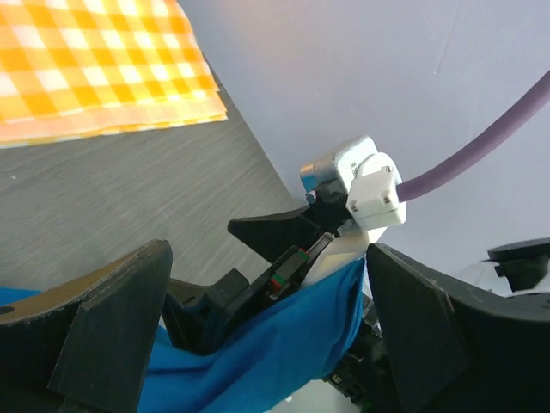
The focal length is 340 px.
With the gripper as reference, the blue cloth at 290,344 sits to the right.
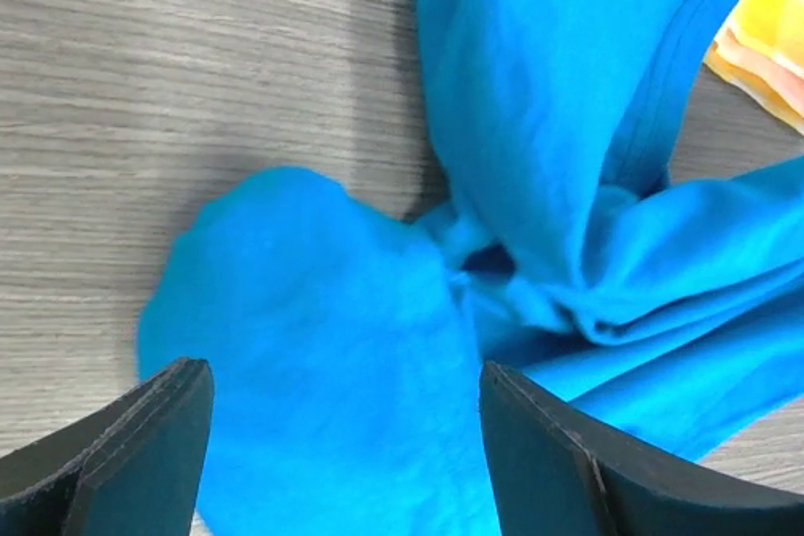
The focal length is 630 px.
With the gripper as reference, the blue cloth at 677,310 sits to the right.
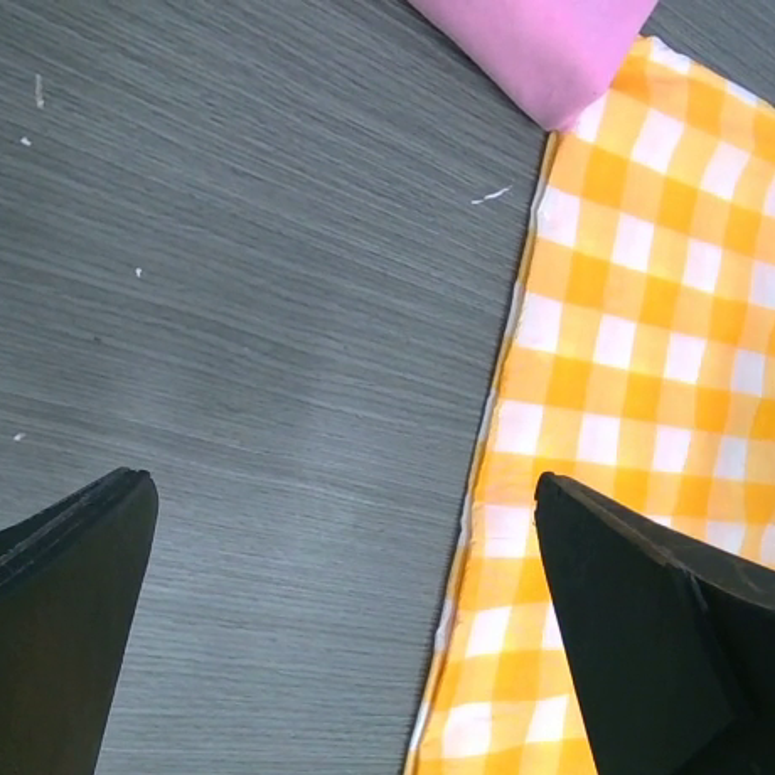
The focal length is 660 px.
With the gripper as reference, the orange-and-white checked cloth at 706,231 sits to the right.
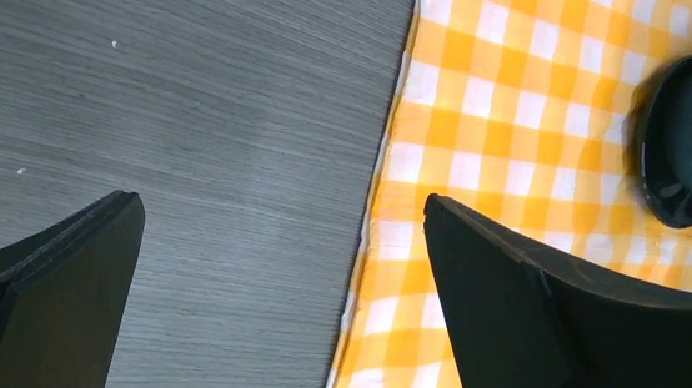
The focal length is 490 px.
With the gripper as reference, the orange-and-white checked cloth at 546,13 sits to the right.
